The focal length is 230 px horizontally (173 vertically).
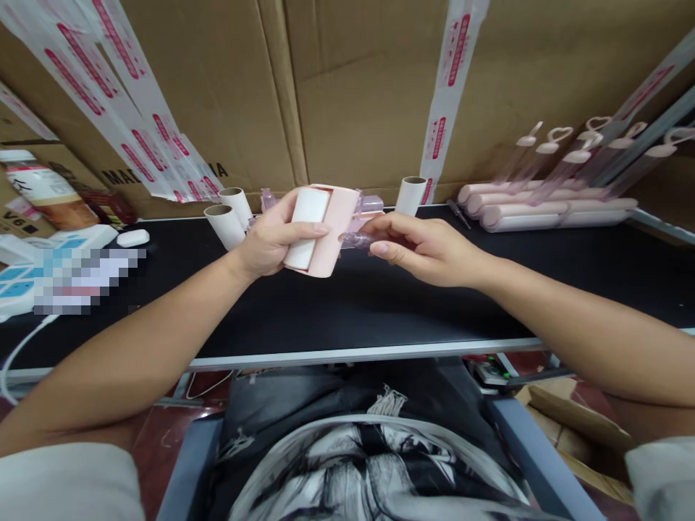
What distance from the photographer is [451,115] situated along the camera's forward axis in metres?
0.395

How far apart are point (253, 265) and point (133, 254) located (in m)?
0.305

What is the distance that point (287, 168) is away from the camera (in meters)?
0.421

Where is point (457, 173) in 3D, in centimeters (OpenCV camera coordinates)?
(21.9, -23.1, 48.7)

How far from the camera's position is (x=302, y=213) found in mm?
217

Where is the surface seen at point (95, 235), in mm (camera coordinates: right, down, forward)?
(-468, -62, 380)

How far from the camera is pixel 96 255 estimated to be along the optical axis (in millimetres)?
324

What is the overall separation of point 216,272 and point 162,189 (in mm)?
369

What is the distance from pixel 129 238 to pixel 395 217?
484mm

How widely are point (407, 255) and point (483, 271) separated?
0.070 metres

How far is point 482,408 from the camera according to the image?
0.429 meters

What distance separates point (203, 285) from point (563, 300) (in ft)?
1.105

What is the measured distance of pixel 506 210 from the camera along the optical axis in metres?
0.419

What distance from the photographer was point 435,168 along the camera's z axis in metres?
0.470

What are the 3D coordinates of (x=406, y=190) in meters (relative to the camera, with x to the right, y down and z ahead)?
(0.105, -0.169, 0.430)

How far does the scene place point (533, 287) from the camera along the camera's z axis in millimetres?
230

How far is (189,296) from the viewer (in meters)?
0.208
